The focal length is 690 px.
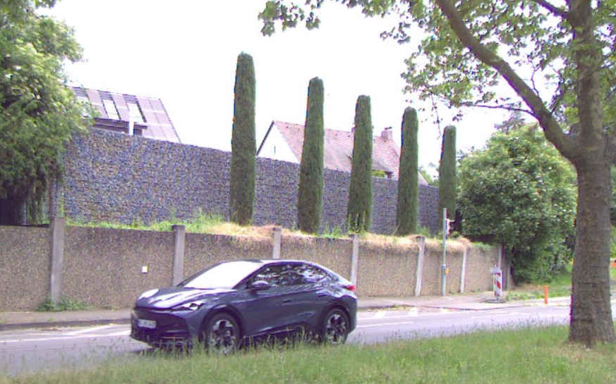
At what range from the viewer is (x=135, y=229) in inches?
747

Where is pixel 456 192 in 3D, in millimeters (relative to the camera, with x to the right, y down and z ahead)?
(7171, 118, 36788)

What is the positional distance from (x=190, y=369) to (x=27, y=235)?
1057cm

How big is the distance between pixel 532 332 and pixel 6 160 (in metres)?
12.0

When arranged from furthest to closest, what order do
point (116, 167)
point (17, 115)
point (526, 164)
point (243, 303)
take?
point (526, 164) → point (116, 167) → point (17, 115) → point (243, 303)

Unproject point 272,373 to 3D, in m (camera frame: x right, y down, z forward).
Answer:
(-0.37, 1.86, 7.37)

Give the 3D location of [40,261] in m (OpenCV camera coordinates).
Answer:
(-6.76, 1.65, 16.76)

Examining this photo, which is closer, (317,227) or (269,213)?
(269,213)

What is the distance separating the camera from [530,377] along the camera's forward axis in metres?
8.06

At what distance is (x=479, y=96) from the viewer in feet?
40.5

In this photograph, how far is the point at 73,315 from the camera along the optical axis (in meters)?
15.4

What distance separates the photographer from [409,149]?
32504 millimetres

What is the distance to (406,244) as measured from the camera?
1121 inches

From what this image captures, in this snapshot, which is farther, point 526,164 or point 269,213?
point 526,164

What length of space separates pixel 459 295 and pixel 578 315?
58.7 ft

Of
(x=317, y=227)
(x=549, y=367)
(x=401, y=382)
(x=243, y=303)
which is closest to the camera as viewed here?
(x=401, y=382)

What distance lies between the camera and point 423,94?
12.3 m

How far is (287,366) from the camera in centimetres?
815

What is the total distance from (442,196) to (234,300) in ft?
81.5

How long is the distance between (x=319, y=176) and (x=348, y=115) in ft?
8.93

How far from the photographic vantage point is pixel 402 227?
3250 cm

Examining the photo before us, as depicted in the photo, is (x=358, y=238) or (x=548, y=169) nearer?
(x=358, y=238)

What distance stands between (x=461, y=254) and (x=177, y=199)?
14161 millimetres
